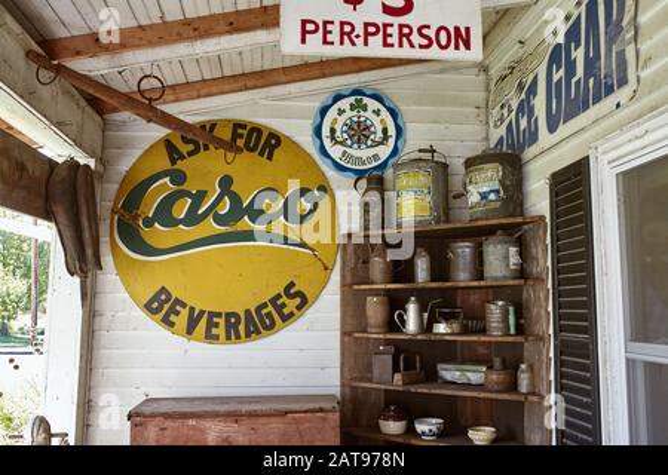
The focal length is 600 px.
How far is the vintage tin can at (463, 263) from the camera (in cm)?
354.3
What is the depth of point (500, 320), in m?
3.39
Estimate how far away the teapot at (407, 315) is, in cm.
363.7
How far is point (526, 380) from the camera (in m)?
3.30
